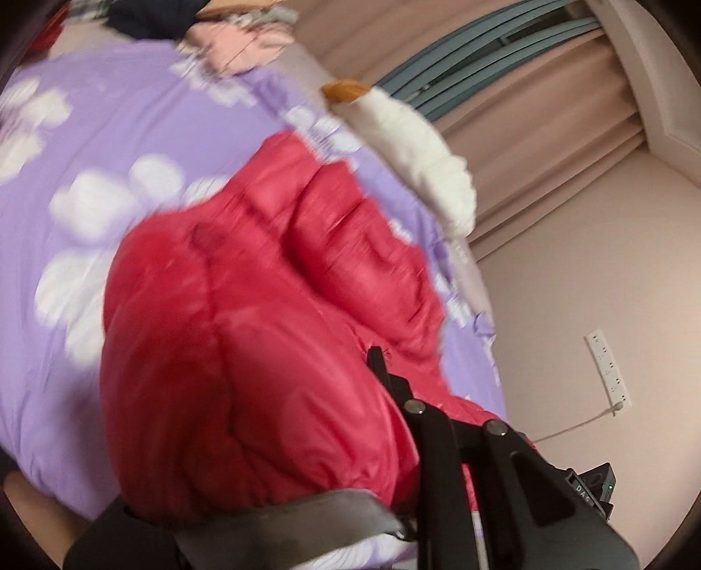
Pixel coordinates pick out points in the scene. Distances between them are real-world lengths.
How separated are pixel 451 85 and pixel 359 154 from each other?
921 mm

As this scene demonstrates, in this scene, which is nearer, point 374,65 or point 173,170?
point 173,170

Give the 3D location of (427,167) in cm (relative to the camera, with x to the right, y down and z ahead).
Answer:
(21.1, -32.9, 66.8)

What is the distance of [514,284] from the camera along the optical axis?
1373mm

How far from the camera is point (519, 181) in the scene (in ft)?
4.25

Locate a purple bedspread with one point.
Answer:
(110,132)

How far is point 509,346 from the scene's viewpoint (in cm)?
119.7

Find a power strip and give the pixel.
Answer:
[607,368]

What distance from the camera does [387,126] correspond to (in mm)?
626

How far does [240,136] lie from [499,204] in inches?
60.74

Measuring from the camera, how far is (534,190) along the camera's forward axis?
1.31 metres

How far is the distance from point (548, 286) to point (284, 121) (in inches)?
57.24

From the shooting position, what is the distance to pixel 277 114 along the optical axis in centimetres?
47.9

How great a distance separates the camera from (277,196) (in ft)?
0.87

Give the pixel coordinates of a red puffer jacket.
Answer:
(263, 308)

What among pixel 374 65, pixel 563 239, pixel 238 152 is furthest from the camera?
pixel 563 239

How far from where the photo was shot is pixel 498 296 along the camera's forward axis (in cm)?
141.8

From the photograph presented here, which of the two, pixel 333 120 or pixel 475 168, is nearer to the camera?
pixel 333 120

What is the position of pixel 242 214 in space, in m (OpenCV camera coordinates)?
(-0.099, -0.067, 0.228)

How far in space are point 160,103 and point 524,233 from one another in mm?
1898

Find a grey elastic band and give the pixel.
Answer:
(285,513)

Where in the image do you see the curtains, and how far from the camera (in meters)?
[548, 108], 0.946 meters
